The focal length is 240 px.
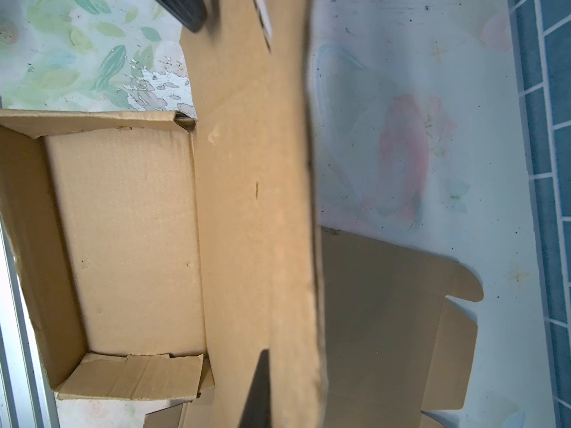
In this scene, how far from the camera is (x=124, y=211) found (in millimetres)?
276

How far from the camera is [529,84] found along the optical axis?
40.6 cm

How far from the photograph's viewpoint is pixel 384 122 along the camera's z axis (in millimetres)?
357

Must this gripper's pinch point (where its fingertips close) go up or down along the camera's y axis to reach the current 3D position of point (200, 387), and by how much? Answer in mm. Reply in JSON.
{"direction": "down", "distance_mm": 142}

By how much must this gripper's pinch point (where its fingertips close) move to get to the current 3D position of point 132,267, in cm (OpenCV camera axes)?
(-18.4, 0.8, 19.4)

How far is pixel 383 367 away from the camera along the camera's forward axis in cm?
34.9

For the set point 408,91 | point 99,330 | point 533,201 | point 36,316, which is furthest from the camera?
point 533,201

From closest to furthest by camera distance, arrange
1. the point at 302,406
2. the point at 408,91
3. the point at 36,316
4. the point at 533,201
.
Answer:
the point at 302,406 → the point at 36,316 → the point at 408,91 → the point at 533,201

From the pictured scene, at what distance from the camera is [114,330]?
0.967 ft

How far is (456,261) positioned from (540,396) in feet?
0.815

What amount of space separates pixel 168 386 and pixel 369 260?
300 mm

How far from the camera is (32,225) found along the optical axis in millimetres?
236

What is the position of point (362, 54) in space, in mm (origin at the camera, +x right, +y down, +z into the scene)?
(106, -209, 354)

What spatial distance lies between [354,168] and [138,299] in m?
0.331

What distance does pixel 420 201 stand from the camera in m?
0.362

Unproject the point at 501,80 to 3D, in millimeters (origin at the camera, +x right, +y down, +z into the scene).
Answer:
(317, -184, 383)

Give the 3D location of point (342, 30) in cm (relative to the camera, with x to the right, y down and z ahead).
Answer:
(7.7, -23.8, 35.1)

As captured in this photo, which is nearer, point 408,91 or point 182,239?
point 182,239

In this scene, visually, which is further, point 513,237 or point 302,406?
point 513,237

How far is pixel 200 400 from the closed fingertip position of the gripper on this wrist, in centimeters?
29.5

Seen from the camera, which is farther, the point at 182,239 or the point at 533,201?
the point at 533,201

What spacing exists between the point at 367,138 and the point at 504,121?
21.2 centimetres

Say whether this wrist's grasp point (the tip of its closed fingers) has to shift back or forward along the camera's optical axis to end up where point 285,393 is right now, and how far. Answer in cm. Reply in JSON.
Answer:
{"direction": "back", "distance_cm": 2.9}

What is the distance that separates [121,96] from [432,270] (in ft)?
1.585

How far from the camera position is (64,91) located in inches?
11.83

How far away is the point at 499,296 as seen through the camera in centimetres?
37.7

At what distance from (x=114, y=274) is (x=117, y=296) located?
29mm
